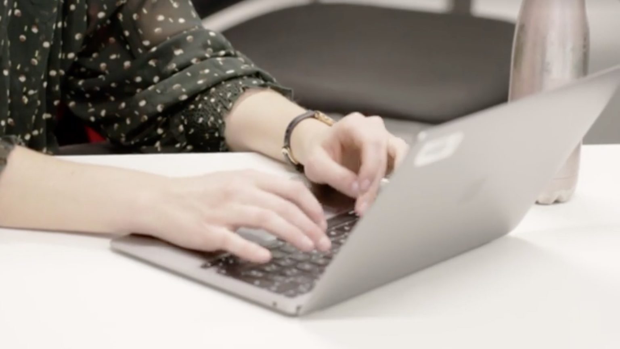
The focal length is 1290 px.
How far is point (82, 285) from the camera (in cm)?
108.3
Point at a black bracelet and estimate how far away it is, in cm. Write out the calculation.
Pixel: (288, 139)
Endpoints: (289, 163), (300, 115)
Size in pixels = √((300 - 289)² + (163 - 115)²) = 49 px
Physical size ≈ 5.5 cm
Distance from the camera = focal length × physical size / size in pixels = 1290 × 5.5 / 49 = 144.8 cm
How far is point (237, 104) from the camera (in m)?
1.556
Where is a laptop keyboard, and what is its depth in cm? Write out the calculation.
Pixel: (288, 262)
Endpoints: (202, 267), (358, 218)
Size in pixels = √((358 - 202)² + (267 - 218)²) = 164 px
Physical size ≈ 13.8 cm
Distance from the camera = focal length × physical size / size in pixels = 1290 × 13.8 / 164 = 108.5 cm
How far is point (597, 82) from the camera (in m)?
1.093
